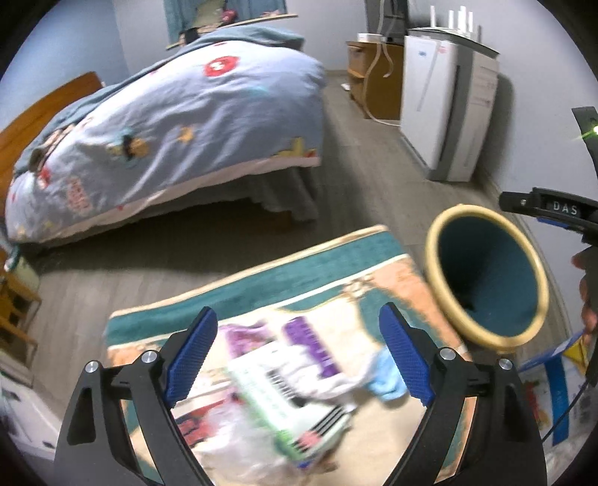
Q: Are the camera and the purple-printed wrapper seen at (x=310, y=348) separated by more than 40 cm? Write 1 for yes and 0 for no.
A: 0
Q: What's the distance to the blue quilt seen at (x=168, y=127) from the camera position? Answer in centimeters. Just the number.
A: 39.9
Q: How far from the camera would you say the wooden cabinet seen at (x=374, y=75) is? Answer in centimeters. Just the number.
A: 96.3
Q: Tell me the distance between the patterned rug seen at (x=262, y=292) and the white appliance seen at (x=445, y=112). Answer in centimeters. Just the number.
A: 80.0
